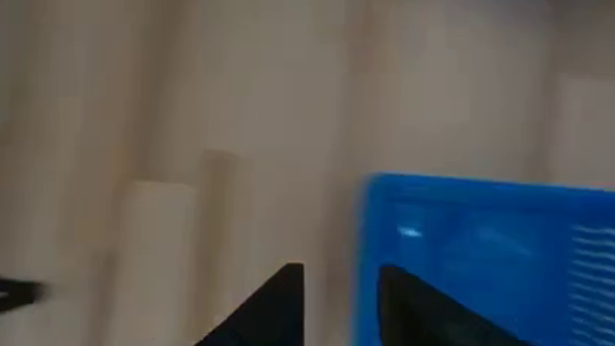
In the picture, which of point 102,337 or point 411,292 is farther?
point 102,337

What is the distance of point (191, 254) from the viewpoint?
0.32m

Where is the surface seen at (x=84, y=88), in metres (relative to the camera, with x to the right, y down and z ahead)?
(-0.147, -0.055, 0.325)

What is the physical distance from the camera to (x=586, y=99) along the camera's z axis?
0.33 m

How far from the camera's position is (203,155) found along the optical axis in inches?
12.74

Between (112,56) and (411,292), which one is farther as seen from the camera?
(112,56)

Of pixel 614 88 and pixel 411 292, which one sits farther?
pixel 614 88

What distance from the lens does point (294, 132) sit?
0.33 m

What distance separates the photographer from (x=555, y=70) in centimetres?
32.9

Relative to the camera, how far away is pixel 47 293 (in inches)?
12.51

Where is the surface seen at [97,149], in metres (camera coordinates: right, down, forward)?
(-0.139, -0.015, 0.323)

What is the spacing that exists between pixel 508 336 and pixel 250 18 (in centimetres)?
29.3

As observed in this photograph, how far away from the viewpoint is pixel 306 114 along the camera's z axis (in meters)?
0.33

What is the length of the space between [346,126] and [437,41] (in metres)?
0.08

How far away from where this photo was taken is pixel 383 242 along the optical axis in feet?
1.05

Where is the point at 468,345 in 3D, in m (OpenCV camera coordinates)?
(0.023, 0.024, 0.068)

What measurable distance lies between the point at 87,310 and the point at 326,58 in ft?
0.75

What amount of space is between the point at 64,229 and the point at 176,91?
11.8 cm

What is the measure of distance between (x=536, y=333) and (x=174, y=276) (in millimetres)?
242

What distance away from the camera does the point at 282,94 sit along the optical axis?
1.070 feet

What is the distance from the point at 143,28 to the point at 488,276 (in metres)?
0.28
